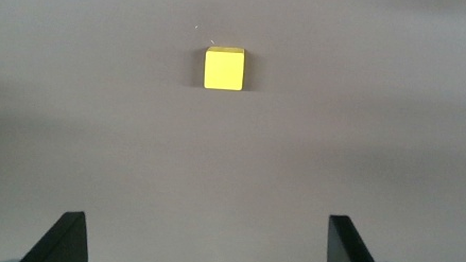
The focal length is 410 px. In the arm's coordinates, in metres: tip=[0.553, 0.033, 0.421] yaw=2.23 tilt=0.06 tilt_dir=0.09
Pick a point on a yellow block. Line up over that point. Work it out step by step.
Yellow block: pixel (225, 63)
Spot straight below the gripper: (236, 73)
Offset right in the picture ≈ -0.015 m
Offset up in the picture ≈ 0.014 m
Picture right, in the arm's axes = (cos(yaw), sin(yaw)) = (cos(2.23), sin(2.23)) = (-0.612, 0.790)
Picture up, in the arm's axes = (-sin(yaw), cos(yaw)) = (-0.790, -0.612)
Move = offset right × picture right + offset up × picture up = -0.015 × (-0.612, 0.790) + 0.014 × (-0.790, -0.612) = (-0.002, -0.020) m
Goal = tip + move = (0.553, 0.033) + (-0.002, -0.020) = (0.551, 0.013) m
Distance to move = √((-0.002)² + (-0.020)²) = 0.02010 m
Lined up before the move (within 0.02 m)? 0.02010 ≥ 0.02, so no
